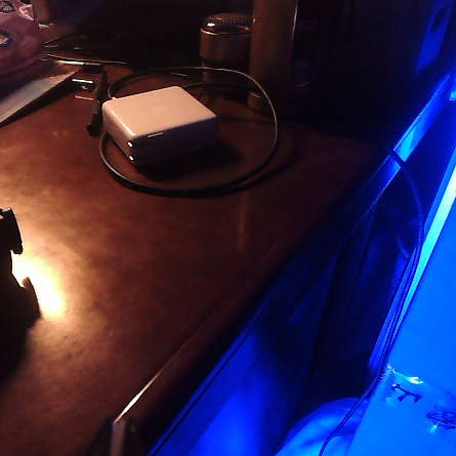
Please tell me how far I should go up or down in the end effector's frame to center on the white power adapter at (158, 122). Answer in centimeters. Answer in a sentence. You'd move 3.1 centimeters down.
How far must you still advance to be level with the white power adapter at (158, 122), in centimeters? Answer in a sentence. It's 31.0 centimeters.
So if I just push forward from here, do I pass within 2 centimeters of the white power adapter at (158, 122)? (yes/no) no
